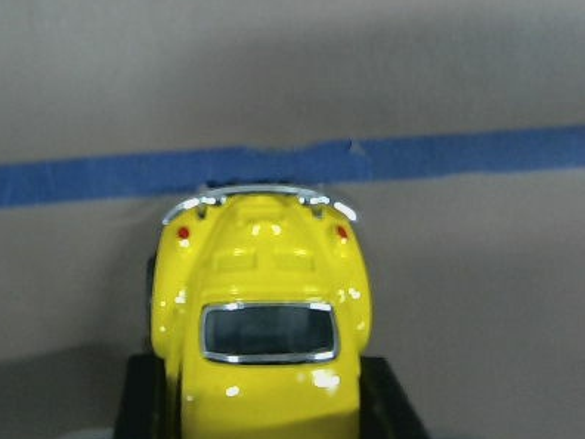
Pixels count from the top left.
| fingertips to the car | 4cm |
